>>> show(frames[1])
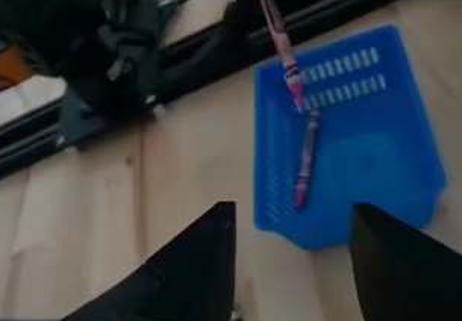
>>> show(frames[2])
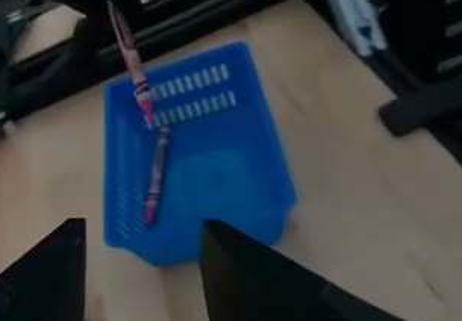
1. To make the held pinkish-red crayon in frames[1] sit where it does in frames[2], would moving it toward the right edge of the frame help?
no
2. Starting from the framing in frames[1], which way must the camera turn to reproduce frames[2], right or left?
right
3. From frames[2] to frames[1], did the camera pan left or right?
left
